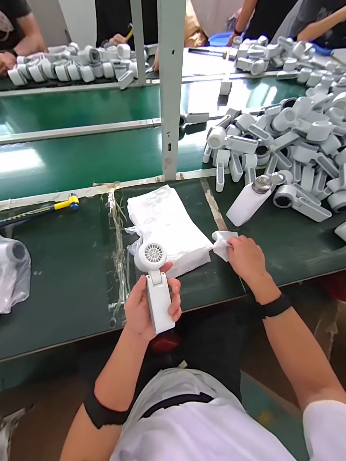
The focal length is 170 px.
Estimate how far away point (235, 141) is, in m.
0.60
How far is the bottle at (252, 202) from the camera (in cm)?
48.1
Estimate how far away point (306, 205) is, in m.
0.54
